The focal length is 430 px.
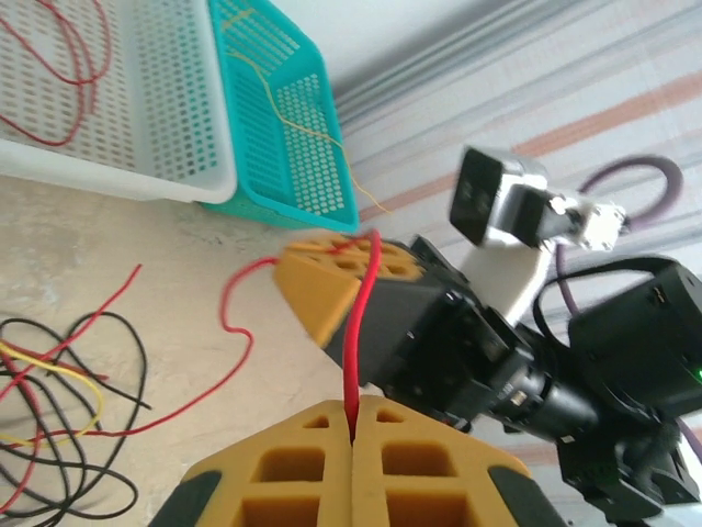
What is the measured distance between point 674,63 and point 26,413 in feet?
3.121

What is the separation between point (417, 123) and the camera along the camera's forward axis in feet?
2.928

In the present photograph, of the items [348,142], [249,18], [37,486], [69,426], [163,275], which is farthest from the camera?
[348,142]

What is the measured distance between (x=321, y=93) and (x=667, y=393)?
2.171 ft

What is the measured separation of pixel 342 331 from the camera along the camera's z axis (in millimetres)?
178

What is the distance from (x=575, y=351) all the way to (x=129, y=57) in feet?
1.808

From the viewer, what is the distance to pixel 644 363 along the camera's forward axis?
0.652 feet

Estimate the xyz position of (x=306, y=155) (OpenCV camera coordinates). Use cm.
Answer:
(-6.7, -17.7, 72.1)

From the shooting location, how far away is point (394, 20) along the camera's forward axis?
82.9 centimetres

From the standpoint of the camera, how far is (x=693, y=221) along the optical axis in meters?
0.655

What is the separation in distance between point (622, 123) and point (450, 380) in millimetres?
727

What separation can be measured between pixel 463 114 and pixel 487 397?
2.523ft

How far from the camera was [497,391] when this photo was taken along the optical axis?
180 mm

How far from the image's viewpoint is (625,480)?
0.234 meters

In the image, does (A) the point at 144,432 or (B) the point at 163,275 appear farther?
(B) the point at 163,275

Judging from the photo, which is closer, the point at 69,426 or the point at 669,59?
the point at 69,426

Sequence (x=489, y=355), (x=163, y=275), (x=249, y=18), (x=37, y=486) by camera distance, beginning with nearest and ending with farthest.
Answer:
(x=489, y=355) → (x=37, y=486) → (x=163, y=275) → (x=249, y=18)

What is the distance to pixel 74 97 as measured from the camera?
42.9 centimetres

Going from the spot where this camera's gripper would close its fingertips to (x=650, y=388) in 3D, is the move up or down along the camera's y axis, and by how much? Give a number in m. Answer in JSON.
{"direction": "down", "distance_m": 0.026}

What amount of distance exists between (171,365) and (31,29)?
357 millimetres

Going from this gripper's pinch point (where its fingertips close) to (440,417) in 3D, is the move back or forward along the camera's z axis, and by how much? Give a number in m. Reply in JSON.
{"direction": "forward", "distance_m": 0.091}

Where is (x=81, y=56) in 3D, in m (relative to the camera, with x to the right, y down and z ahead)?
(-0.282, -0.217, 0.451)

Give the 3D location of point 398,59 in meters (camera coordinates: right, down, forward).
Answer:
(0.112, -0.430, 0.912)

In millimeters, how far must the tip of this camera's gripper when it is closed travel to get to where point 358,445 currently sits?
24

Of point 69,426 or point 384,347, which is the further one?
point 69,426

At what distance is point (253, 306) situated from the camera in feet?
1.884

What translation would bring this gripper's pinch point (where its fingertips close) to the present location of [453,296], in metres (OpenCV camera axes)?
(0.047, -0.018, 0.096)
